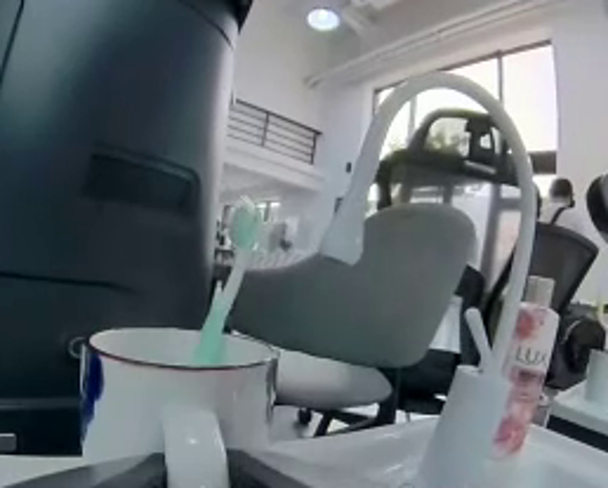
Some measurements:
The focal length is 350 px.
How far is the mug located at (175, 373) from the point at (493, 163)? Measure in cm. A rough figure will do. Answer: 108 centimetres.
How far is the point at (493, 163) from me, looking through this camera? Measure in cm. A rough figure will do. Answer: 98 centimetres.
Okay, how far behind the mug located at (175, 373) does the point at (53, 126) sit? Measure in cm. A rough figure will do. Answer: 14 centimetres.
